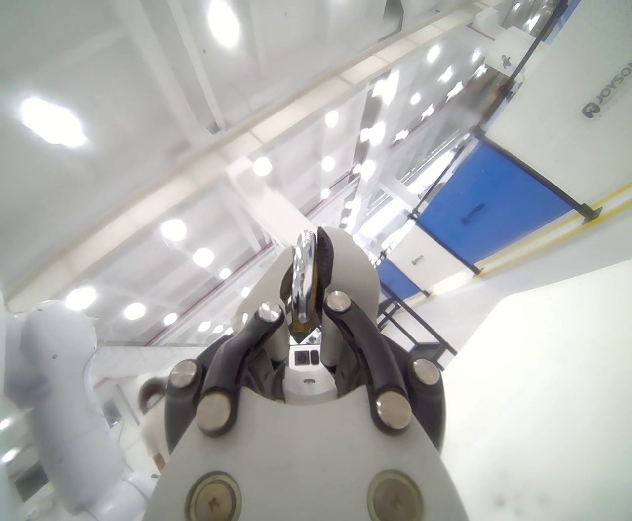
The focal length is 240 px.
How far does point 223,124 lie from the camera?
234.7cm

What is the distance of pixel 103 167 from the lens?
6.235ft

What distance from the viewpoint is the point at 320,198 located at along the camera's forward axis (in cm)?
436.7

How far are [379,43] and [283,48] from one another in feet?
4.31

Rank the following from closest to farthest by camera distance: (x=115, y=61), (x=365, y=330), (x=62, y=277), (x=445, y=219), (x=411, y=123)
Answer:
1. (x=365, y=330)
2. (x=115, y=61)
3. (x=62, y=277)
4. (x=445, y=219)
5. (x=411, y=123)

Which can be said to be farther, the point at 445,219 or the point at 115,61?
the point at 445,219

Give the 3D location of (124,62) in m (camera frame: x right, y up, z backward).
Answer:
(-1.291, 1.316, -1.524)

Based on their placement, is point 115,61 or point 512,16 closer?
point 115,61

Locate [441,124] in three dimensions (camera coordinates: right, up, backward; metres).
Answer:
(2.593, 2.519, -4.548)

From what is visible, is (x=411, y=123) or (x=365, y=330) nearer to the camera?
(x=365, y=330)

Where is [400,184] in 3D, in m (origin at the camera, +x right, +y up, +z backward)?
(1.805, 1.363, -4.745)

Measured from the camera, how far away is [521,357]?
37.6 centimetres

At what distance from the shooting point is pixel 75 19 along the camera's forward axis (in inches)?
47.35

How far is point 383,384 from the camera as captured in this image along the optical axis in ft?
0.22

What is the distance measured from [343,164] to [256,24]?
2.40 m

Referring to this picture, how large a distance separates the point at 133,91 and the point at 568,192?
3425 millimetres

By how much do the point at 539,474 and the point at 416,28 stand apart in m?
4.12

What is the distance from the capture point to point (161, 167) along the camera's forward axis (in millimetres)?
2247

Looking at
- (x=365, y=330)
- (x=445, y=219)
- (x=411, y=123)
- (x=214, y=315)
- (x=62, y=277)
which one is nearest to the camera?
(x=365, y=330)

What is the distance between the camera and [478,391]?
1.300 feet

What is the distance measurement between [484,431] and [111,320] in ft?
13.17

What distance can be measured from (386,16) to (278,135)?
2.08 m

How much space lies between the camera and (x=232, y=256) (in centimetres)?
395.9
